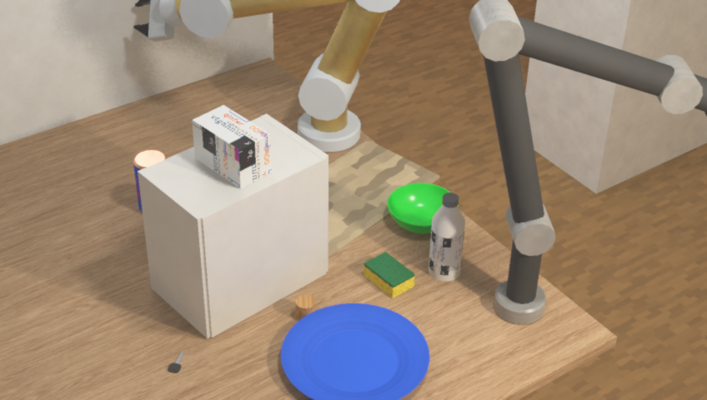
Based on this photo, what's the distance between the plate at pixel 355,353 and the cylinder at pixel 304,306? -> 13 cm
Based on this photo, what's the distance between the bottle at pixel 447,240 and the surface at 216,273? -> 44 cm
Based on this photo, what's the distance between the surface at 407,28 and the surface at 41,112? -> 247 cm
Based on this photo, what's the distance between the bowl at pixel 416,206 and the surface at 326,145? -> 27 cm
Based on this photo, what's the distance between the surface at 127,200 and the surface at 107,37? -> 40 cm
